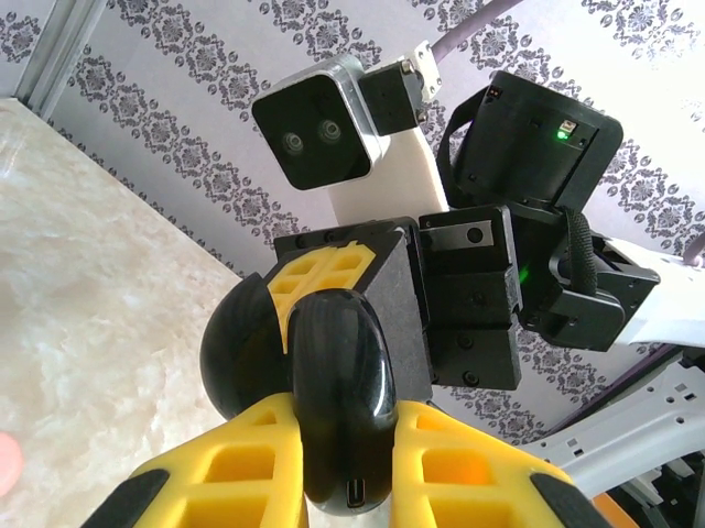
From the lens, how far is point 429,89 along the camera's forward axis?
0.170m

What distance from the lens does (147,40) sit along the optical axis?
619 mm

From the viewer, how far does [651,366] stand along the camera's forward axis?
2.235 ft

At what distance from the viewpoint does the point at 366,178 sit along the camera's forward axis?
0.601 feet

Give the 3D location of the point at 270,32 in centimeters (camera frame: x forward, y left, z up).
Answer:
(59.6, 10.3, 32.6)

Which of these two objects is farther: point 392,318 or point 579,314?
point 579,314

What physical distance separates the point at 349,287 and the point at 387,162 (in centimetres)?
6.9

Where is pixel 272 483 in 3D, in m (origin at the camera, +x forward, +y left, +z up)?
(0.060, 0.010, -0.030)

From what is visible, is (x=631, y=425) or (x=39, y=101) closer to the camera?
(x=631, y=425)

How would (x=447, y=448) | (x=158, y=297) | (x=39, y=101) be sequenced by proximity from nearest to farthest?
(x=447, y=448)
(x=158, y=297)
(x=39, y=101)

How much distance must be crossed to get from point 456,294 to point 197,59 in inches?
23.92

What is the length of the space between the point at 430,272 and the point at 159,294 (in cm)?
41.9

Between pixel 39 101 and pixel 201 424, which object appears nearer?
pixel 201 424

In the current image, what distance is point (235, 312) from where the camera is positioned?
93mm

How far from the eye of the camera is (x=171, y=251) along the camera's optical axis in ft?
1.910

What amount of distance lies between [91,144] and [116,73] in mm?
120

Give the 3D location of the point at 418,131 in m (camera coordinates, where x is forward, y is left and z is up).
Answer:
(0.169, -0.029, 0.053)

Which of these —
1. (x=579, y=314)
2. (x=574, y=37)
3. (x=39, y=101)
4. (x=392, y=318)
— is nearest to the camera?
(x=392, y=318)

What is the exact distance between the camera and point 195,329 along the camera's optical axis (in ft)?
1.652

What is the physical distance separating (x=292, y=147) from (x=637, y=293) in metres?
0.214

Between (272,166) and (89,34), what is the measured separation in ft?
1.060

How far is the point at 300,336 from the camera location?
0.282 feet

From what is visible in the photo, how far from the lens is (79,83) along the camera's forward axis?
0.650 meters
